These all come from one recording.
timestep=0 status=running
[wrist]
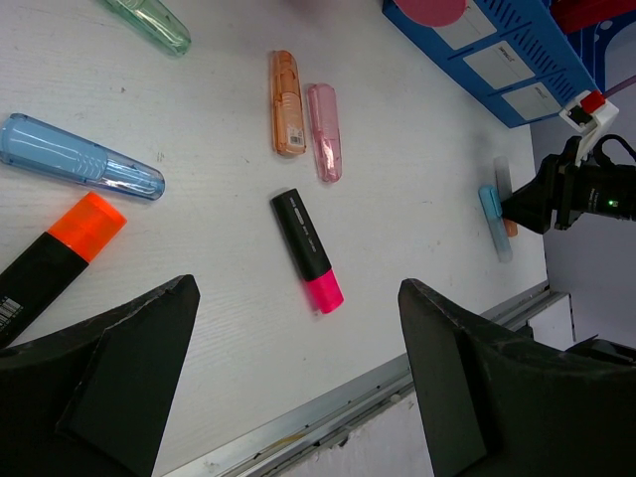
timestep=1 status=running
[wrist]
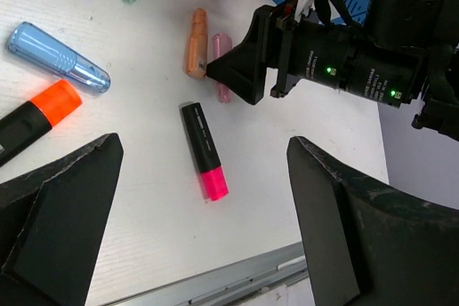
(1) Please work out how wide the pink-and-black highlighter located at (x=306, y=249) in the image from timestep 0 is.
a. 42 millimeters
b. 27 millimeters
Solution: b
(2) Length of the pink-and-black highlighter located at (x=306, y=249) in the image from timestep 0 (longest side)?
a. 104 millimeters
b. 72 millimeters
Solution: a
